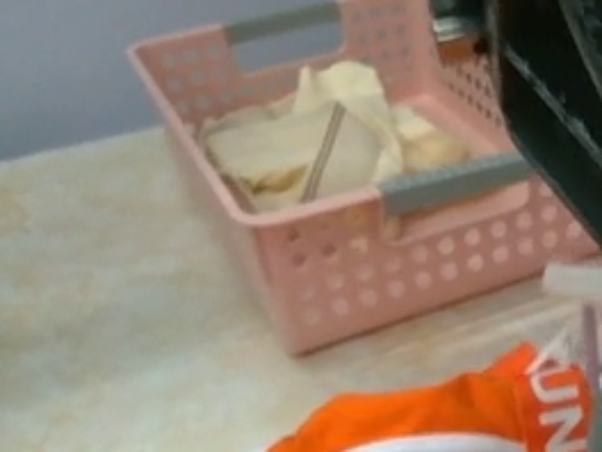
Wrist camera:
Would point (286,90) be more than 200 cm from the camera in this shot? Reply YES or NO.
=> NO
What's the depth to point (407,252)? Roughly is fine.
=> 49 cm
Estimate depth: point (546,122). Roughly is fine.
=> 19 cm
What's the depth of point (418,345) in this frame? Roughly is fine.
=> 49 cm
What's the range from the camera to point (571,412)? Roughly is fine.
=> 38 cm
